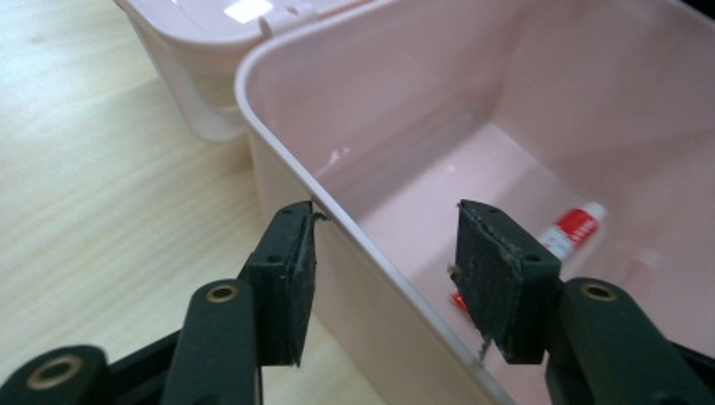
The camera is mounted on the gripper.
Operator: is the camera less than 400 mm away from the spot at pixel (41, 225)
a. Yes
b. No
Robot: a. Yes
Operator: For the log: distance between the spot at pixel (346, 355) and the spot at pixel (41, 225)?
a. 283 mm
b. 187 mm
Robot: b. 187 mm
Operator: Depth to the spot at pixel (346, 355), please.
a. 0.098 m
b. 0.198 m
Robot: b. 0.198 m
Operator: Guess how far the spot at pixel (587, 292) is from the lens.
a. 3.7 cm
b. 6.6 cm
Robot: b. 6.6 cm
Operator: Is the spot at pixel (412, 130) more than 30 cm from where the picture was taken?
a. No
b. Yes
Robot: a. No
